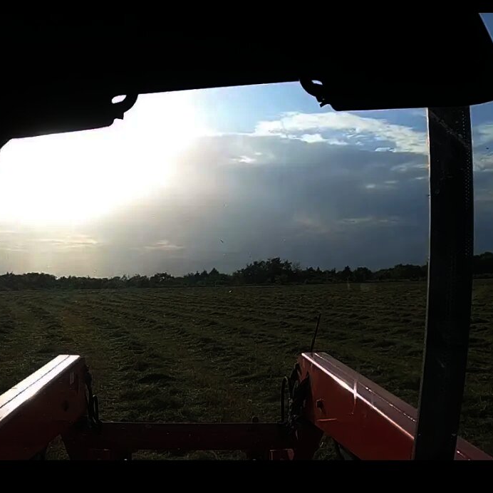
- Find the depth of the red painted panel at (x=363, y=412). Round it. Tell me briefly.
- Around 2.0 m.
